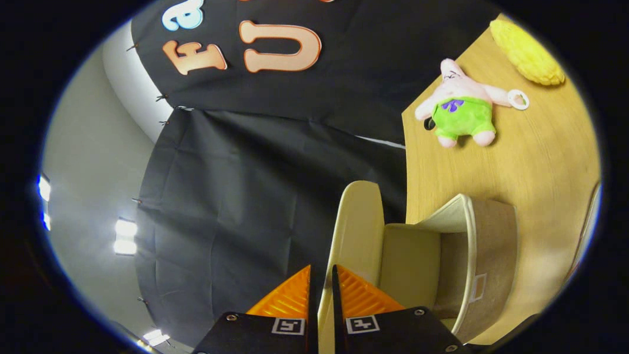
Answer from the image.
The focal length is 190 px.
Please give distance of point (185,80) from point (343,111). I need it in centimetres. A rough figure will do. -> 91 cm
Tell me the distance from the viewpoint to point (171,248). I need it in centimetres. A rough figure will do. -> 76 cm
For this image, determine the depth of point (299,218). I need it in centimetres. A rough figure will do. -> 85 cm
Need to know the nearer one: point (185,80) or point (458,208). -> Point (458,208)
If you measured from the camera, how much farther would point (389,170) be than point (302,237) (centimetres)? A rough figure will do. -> 13 cm
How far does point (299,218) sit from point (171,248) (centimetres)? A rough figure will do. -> 75 cm
